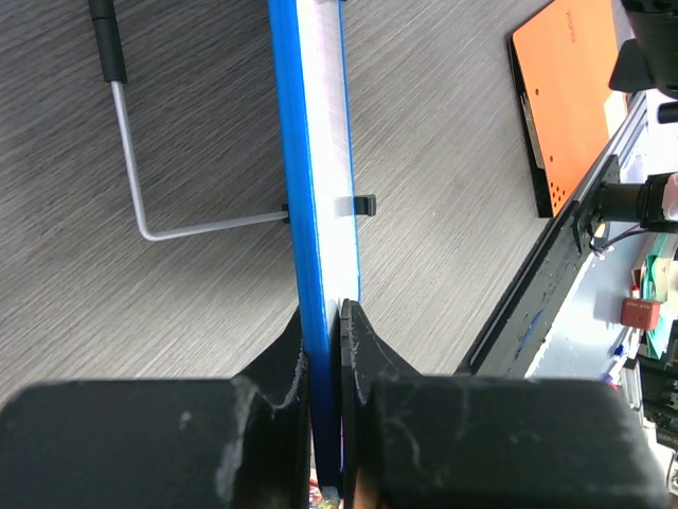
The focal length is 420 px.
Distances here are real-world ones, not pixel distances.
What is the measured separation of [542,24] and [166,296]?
20.46 inches

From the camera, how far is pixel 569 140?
55.3 centimetres

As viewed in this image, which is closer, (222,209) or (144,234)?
(144,234)

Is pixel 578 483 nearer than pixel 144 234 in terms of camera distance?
Yes

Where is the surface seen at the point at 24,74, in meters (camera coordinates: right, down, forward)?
(-0.143, -0.082, 0.187)

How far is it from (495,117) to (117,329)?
0.421m

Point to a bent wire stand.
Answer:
[139, 203]

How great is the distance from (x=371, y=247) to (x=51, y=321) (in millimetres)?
228

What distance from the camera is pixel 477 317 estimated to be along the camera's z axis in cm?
48.5

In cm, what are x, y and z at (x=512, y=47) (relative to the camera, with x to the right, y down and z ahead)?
(19.3, -23.5, 46.2)

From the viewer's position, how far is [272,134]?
0.276m

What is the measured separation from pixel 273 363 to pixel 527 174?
0.518 meters

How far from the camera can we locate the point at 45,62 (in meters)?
0.191

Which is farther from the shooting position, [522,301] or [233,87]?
[522,301]

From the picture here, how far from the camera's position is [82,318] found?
0.701 feet

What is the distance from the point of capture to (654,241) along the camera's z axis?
0.942m

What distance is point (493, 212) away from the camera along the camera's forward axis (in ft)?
1.575

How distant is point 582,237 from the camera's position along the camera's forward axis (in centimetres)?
65.7
